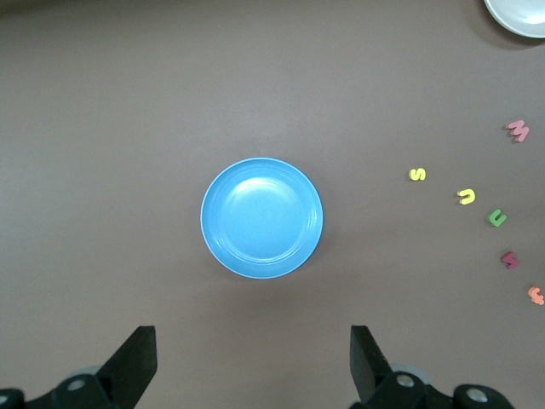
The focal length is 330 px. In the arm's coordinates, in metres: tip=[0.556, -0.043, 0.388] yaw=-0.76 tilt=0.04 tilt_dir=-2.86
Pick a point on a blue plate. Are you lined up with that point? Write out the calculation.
Blue plate: pixel (261, 215)
Where the gripper would land: (273, 217)
Error right in the image ≈ -0.020 m
Error up in the image ≈ 0.004 m
Image right, in the arm's axes = (cos(yaw), sin(yaw)) = (cos(-0.76), sin(-0.76)) = (0.725, -0.689)
Image up, in the arm's axes = (-sin(yaw), cos(yaw)) = (0.689, 0.725)
Move = error right · image right + error up · image up = -0.020 · (0.725, -0.689) + 0.004 · (0.689, 0.725) = (-0.012, 0.017) m
Target = tip + move = (0.556, -0.043) + (-0.012, 0.017) = (0.544, -0.026) m
Length of the move = √((-0.012)² + 0.017²) = 0.021 m
Lined up (within 0.02 m)? 0.021 ≥ 0.02, so no
